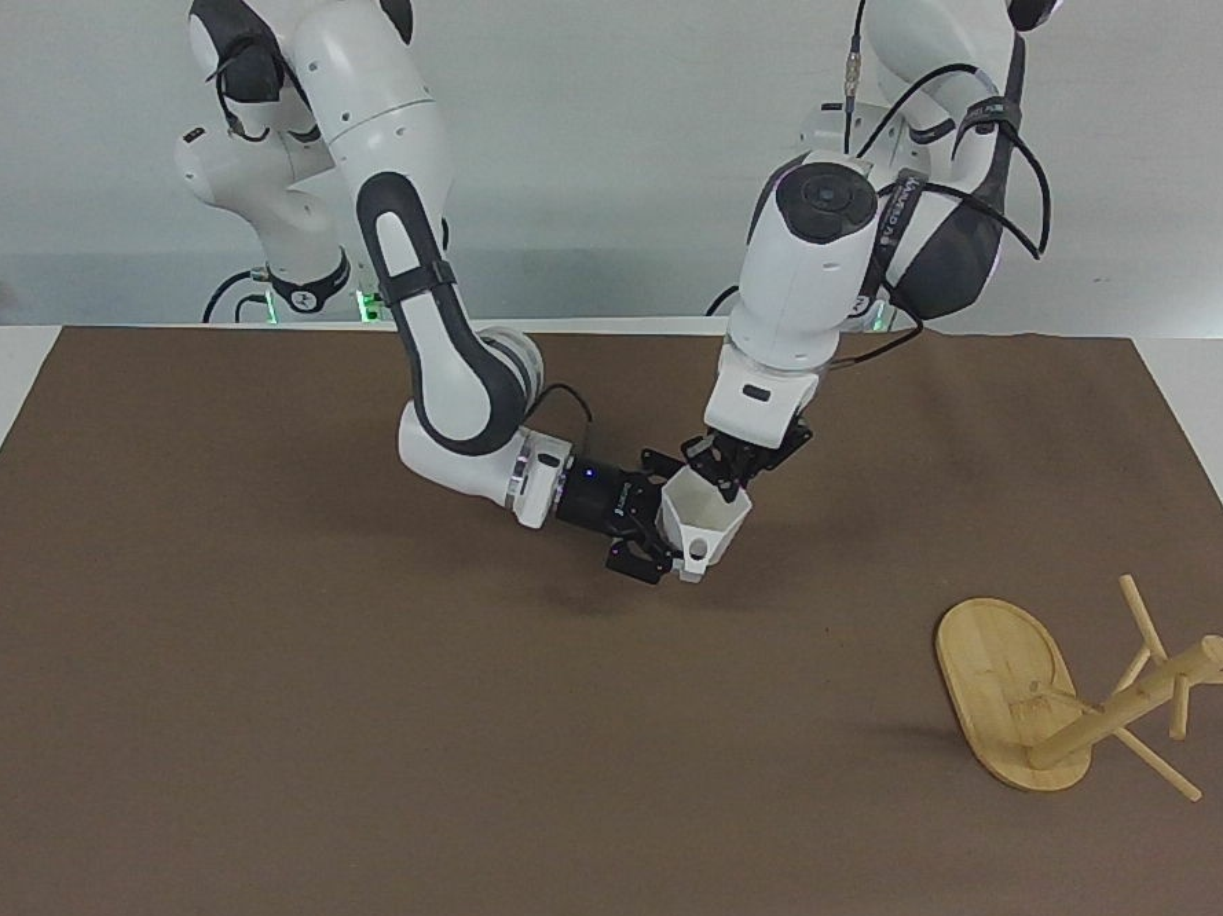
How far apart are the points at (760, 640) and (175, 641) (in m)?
0.66
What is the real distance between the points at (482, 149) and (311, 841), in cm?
134.6
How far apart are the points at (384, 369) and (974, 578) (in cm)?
81.7
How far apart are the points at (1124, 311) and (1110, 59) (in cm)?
74.3
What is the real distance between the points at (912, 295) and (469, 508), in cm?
58.9
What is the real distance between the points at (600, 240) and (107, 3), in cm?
99.8
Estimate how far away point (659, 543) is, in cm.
85.9
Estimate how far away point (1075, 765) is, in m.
0.87
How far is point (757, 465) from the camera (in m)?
0.80
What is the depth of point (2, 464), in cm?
108.0
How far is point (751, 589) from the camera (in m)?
1.00
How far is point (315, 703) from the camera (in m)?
0.91
